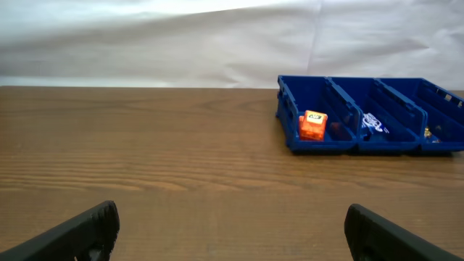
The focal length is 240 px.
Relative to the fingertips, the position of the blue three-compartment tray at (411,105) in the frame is higher.
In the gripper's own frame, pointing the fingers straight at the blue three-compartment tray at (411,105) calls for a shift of 0.275 m right and 0.055 m down.
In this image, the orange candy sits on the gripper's right.
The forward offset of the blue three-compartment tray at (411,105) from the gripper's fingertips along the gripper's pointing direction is 0.297 m.
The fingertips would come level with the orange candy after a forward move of 0.293 m.
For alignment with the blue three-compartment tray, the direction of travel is right.
